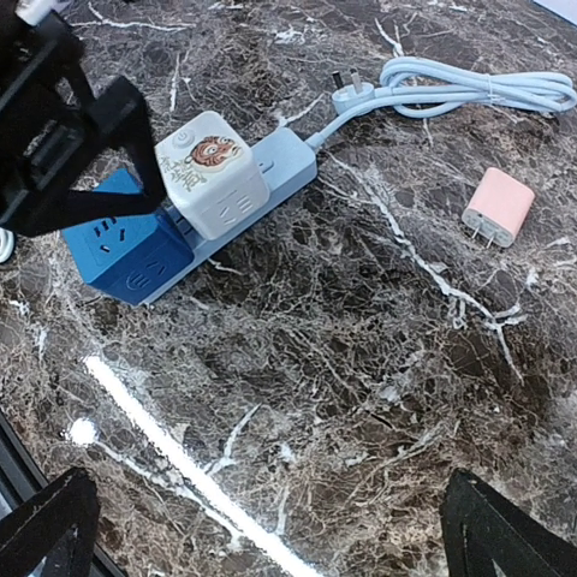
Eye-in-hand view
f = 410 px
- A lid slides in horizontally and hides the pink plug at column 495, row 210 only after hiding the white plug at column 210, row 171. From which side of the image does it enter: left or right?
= left
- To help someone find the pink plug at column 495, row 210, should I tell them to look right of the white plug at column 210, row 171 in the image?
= yes
